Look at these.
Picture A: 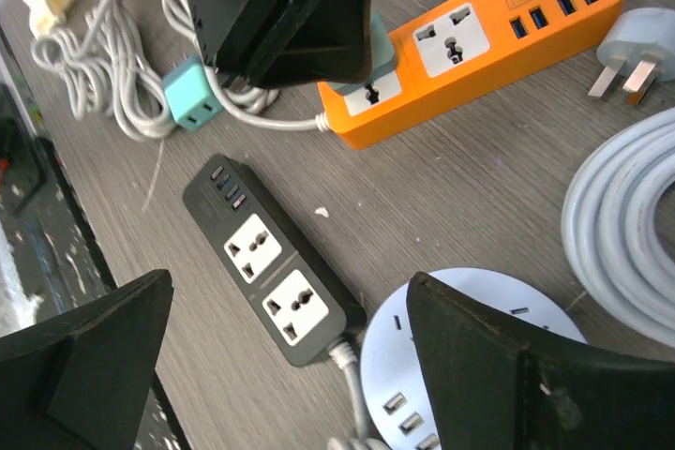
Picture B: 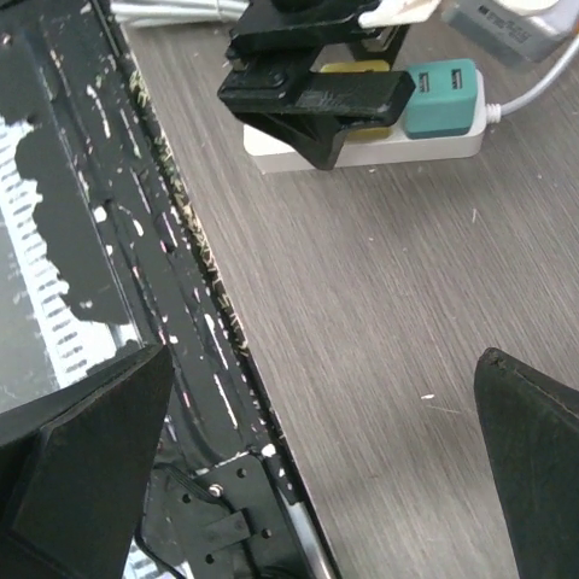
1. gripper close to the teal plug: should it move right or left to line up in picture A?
left
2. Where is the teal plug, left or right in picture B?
right
